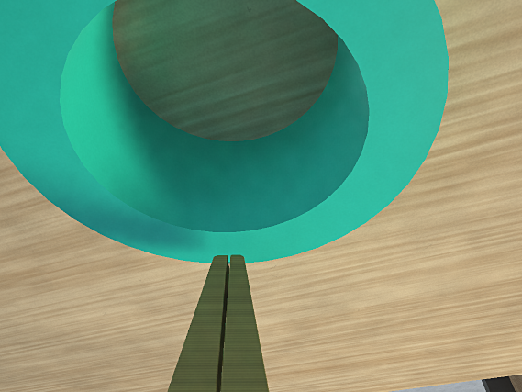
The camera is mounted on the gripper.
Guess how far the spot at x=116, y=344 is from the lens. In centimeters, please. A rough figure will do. Roughly 30 cm from the viewpoint.
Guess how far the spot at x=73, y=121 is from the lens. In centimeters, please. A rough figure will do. Roughly 10 cm from the viewpoint.
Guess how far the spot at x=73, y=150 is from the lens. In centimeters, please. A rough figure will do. Roughly 10 cm from the viewpoint.
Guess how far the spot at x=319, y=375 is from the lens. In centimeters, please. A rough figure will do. Roughly 36 cm from the viewpoint.
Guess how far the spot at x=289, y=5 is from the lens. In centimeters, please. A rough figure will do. Roughly 12 cm from the viewpoint.
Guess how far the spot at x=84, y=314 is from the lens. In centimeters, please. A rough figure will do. Roughly 26 cm from the viewpoint.
